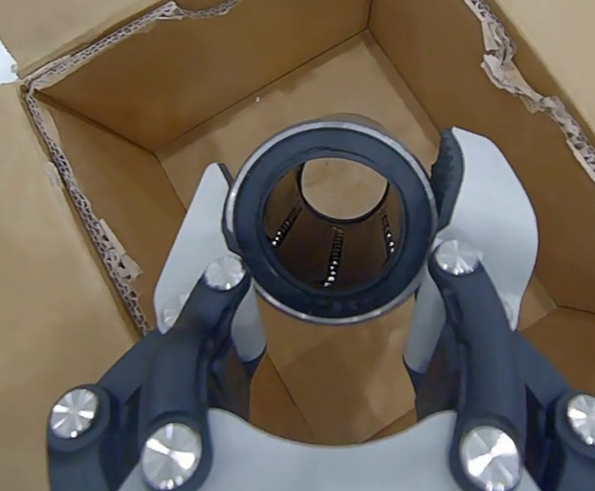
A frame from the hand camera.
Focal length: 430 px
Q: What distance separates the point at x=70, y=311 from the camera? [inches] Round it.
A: 8 inches.
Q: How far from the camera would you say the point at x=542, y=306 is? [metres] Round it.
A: 0.33 metres.
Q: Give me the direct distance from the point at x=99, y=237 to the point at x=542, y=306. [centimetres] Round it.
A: 32 centimetres.
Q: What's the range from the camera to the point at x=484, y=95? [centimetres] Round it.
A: 24 centimetres.
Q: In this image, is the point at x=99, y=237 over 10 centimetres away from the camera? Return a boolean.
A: True
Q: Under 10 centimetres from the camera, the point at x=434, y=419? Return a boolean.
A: True
